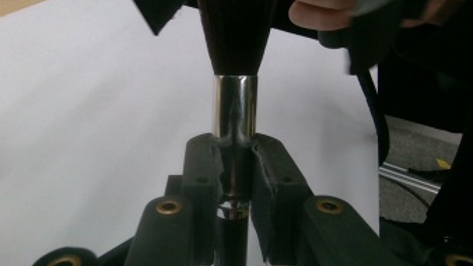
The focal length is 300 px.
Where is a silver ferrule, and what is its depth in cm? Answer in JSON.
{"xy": [234, 121], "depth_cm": 8.9}
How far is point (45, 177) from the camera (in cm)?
23.0
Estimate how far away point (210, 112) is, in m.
0.312
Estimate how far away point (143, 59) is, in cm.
37.1
